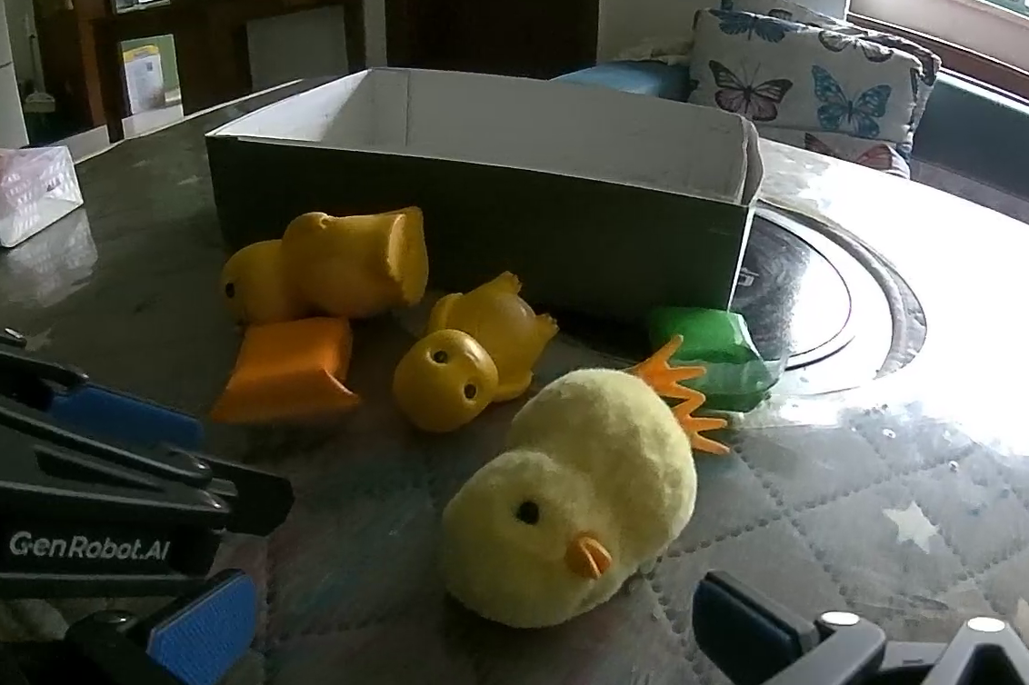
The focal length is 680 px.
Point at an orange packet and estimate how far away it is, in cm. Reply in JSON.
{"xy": [289, 384], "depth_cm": 22.6}
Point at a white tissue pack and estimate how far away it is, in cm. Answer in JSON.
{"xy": [7, 207], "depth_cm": 38.6}
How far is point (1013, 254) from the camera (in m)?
0.416
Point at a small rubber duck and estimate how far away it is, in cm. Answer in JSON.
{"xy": [471, 362], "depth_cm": 22.1}
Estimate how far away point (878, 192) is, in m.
0.494
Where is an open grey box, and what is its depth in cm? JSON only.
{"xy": [475, 193], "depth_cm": 28.3}
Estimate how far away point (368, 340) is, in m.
0.287
